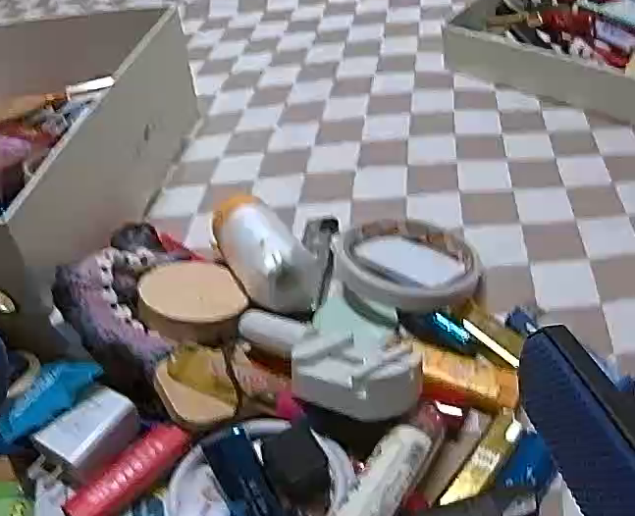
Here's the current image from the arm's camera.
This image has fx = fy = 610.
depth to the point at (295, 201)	44.8 cm
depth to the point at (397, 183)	44.9 cm
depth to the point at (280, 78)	59.2 cm
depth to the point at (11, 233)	29.4 cm
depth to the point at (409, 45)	60.7 cm
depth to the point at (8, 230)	29.1 cm
